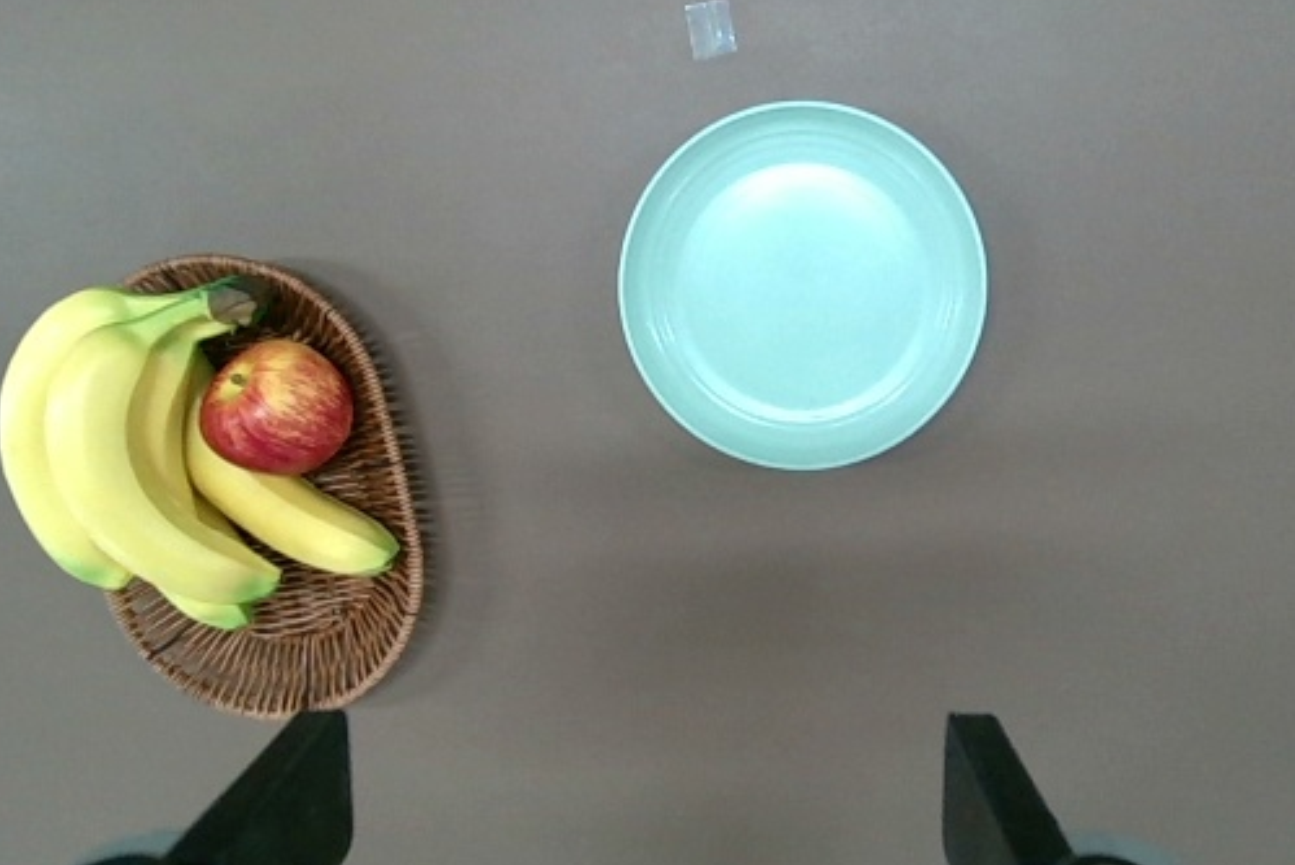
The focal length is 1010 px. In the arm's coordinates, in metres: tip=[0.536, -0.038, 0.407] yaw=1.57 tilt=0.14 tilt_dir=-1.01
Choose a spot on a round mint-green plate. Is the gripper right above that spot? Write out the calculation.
Round mint-green plate: pixel (800, 263)
Where the gripper would land: (781, 347)
Error right in the image ≈ 0.011 m
Error up in the image ≈ 0.047 m
Image right, in the arm's axes = (cos(yaw), sin(yaw)) = (cos(1.57), sin(1.57)) = (0.001, 1.000)
Image up, in the arm's axes = (-sin(yaw), cos(yaw)) = (-1.000, 0.001)
Move = error right × image right + error up × image up = 0.011 × (0.001, 1.000) + 0.047 × (-1.000, 0.001) = (-0.047, 0.011) m
New position = tip + move = (0.536, -0.038) + (-0.047, 0.011) = (0.489, -0.027) m
Length of the move = √((-0.047)² + 0.011²) = 0.048 m
Lined up (within 0.02 m)? 0.048 ≥ 0.02, so no
